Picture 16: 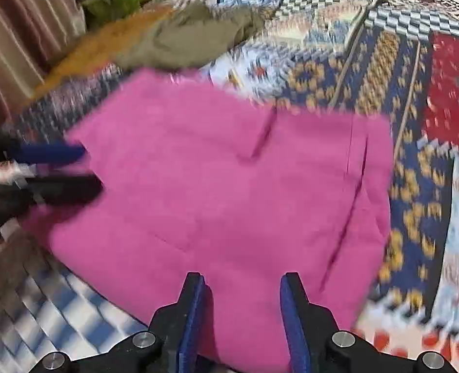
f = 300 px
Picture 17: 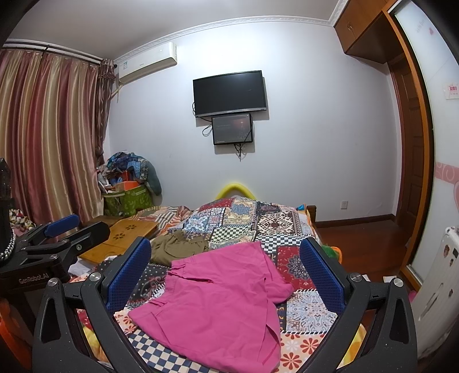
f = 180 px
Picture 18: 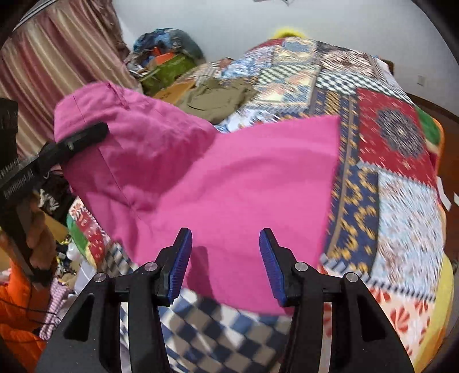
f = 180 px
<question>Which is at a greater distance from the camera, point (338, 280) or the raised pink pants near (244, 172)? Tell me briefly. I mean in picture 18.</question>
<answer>My answer is the raised pink pants near (244, 172).</answer>
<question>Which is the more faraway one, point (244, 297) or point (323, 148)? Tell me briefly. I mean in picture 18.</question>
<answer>It's point (323, 148).</answer>
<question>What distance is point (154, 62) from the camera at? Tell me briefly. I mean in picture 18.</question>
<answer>Roughly 124.4 centimetres from the viewpoint.</answer>
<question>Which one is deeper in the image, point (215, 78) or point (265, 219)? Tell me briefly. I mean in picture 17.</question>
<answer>Point (215, 78), I'd say.</answer>
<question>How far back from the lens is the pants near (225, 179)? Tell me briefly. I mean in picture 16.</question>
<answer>Approximately 15.3 centimetres.</answer>
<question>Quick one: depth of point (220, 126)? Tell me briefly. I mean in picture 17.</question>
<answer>The camera is 167.2 centimetres from point (220, 126).</answer>
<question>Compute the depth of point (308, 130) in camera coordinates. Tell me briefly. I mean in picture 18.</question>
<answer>It's roughly 20.0 centimetres from the lens.</answer>
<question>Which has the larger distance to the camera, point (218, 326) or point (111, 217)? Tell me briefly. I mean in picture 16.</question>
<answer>Point (111, 217), by depth.</answer>
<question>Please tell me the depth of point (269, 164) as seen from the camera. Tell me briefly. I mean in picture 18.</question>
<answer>Roughly 18.1 centimetres.</answer>
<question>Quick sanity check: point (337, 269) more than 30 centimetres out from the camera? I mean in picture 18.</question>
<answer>No</answer>
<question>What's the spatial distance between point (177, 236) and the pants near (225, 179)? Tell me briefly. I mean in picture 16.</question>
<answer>About 3.7 centimetres, straight-line.</answer>
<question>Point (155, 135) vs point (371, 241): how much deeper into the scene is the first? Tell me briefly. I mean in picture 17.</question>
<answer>63.0 centimetres behind.</answer>
